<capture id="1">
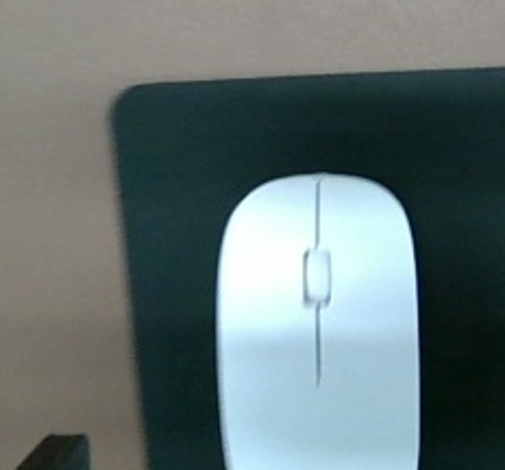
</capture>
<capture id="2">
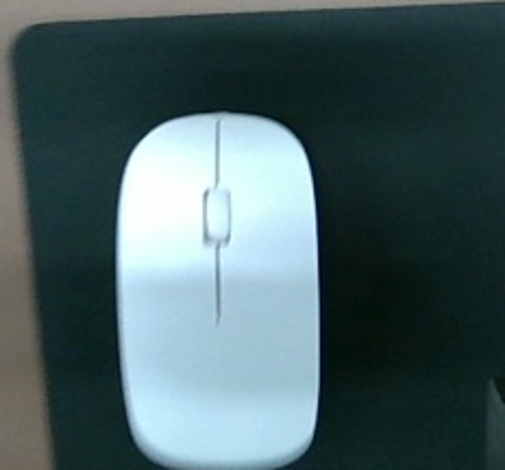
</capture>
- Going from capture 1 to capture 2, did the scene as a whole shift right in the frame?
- no
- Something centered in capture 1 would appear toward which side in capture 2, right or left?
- left
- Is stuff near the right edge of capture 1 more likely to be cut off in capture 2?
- no
